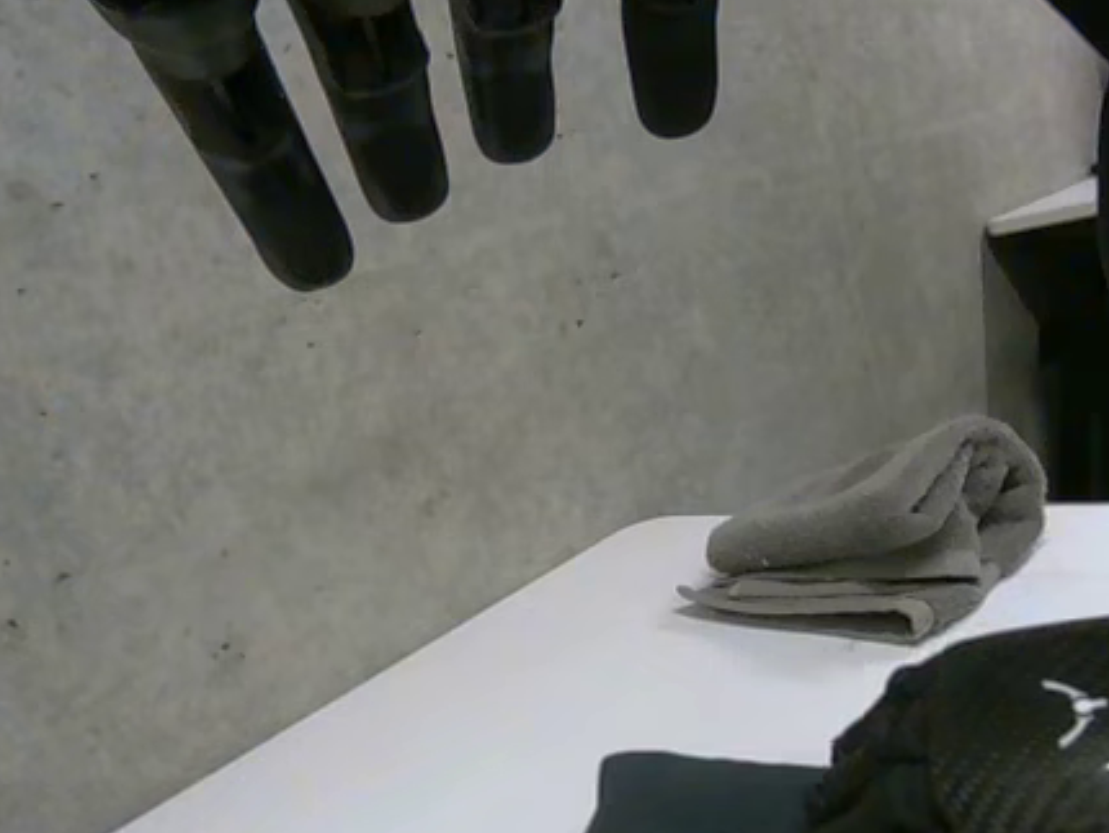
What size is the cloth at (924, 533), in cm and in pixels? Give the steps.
True span ≈ 23.6 cm
Endpoints: (726, 613), (1043, 487)
Apparent span = √((1043 − 726)² + (613 − 487)²) = 341 px
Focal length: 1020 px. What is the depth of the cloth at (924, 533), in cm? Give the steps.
Distance from the camera = focal length × true span / apparent span = 1020 × 23.6 / 341 = 70.6 cm
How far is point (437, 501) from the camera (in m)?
0.867
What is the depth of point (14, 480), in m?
0.624
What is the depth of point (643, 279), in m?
1.071
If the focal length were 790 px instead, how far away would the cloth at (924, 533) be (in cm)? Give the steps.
Distance from the camera = focal length × true span / apparent span = 790 × 23.6 / 341 = 54.7 cm
